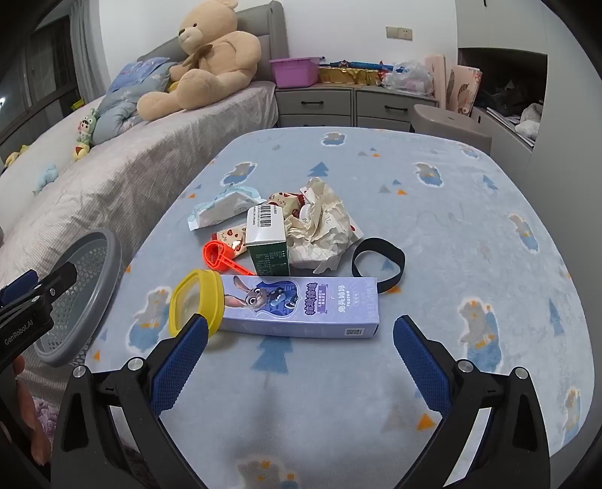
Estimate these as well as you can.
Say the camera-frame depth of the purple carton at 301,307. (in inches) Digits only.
7.0
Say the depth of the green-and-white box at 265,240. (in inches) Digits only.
6.5
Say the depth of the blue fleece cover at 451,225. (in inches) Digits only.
10.5
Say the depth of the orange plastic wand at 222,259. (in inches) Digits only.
9.6
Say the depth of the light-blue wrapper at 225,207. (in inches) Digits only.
11.4
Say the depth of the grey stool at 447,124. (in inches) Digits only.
20.9
